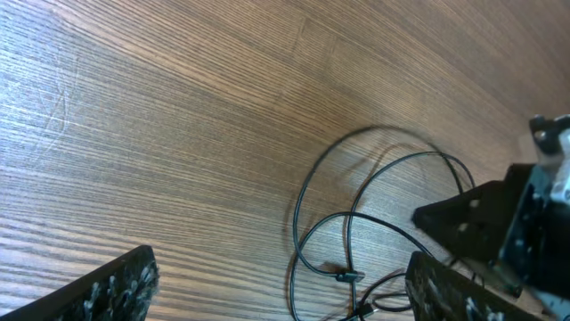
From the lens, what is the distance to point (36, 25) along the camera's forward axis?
0.179 metres

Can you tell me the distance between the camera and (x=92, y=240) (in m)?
0.193

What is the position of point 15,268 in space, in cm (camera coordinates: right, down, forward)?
(-16.5, 6.6, 17.5)

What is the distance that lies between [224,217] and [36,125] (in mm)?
138

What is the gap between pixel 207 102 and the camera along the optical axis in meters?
0.226

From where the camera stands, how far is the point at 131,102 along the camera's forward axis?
0.664 feet

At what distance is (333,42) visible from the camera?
278mm

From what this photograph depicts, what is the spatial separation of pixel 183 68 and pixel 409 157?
250mm

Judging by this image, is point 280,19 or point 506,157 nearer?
point 280,19

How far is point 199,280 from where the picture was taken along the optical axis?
0.735ft

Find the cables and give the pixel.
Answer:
(296, 224)

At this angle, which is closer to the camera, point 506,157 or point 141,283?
point 141,283

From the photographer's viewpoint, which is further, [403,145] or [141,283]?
[403,145]

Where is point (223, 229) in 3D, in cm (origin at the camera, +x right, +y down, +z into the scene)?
(-5.0, 5.5, 23.2)

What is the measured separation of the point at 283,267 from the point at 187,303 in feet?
0.273

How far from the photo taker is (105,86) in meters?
0.195

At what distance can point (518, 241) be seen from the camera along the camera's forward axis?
167 mm

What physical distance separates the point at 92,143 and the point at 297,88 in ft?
0.541
